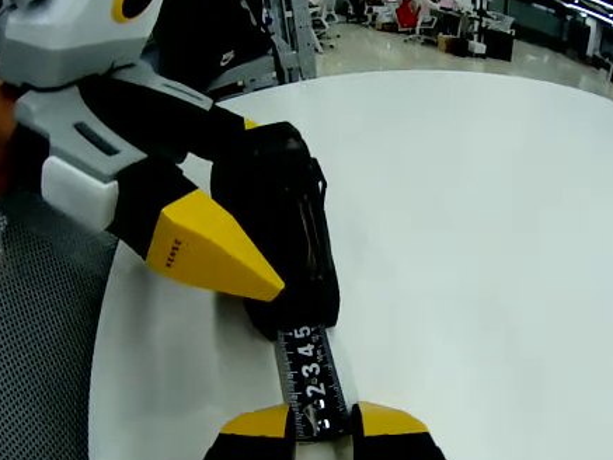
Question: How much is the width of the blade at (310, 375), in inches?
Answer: 1.0

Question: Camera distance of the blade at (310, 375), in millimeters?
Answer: 121

